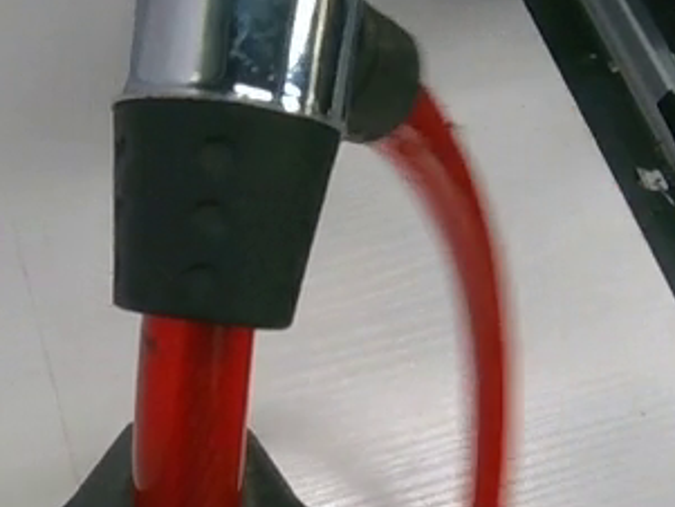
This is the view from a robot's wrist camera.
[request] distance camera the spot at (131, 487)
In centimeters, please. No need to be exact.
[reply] 11
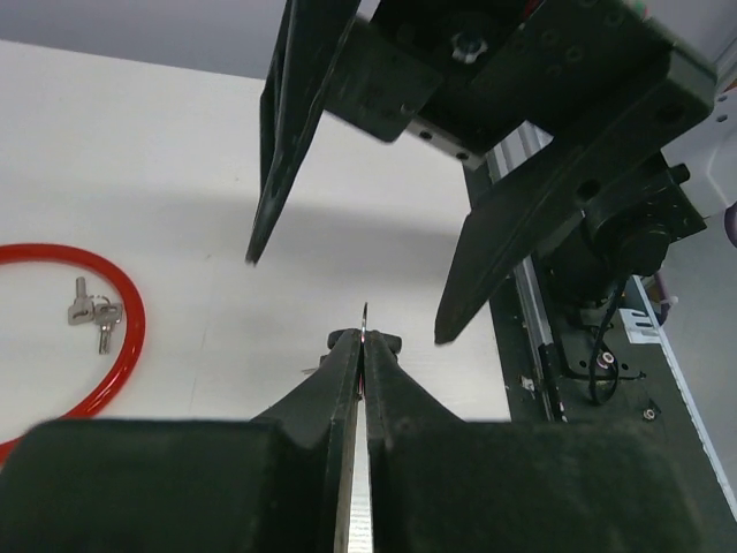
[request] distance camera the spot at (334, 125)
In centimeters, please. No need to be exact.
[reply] 51
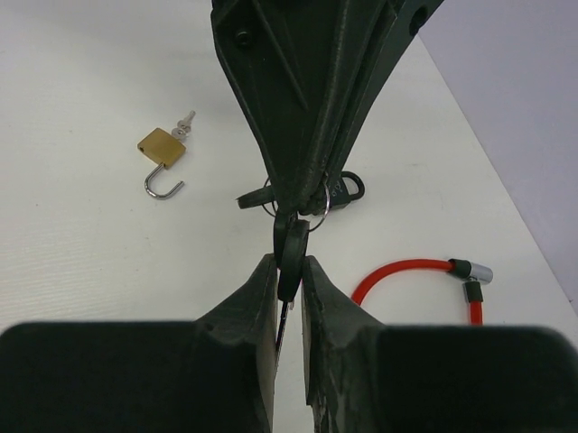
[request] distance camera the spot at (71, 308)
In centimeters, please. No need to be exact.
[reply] 28
